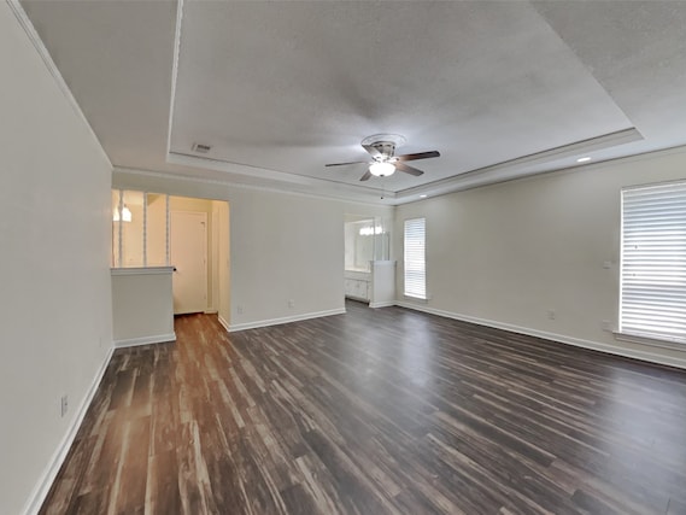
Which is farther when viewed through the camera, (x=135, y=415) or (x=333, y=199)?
(x=333, y=199)

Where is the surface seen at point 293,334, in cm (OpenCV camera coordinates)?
(-78, 122, 463)

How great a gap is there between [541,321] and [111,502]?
5157mm

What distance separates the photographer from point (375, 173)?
137 inches

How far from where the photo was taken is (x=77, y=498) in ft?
5.15

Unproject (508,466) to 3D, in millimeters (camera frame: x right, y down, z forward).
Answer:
(1012, 1282, 1812)

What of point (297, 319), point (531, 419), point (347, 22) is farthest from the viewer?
point (297, 319)

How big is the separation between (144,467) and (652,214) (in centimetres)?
548

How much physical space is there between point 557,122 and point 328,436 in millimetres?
3553

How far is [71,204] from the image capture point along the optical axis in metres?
2.21

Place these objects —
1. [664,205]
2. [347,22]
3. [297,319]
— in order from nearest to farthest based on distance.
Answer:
[347,22] < [664,205] < [297,319]

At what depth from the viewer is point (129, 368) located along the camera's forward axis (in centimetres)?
331

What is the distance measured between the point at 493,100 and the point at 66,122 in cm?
332

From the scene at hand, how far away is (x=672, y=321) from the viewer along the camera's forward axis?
338 cm

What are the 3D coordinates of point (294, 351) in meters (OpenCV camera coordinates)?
(-0.64, 1.24, 3.87)

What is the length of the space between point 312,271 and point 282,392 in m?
3.14

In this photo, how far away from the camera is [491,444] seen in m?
2.02

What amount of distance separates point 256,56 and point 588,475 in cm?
332

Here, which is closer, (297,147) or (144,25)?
(144,25)

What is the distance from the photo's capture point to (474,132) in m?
3.18

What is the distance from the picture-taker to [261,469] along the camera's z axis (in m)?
1.79

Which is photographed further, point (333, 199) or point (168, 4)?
point (333, 199)

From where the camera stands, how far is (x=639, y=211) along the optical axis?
359cm
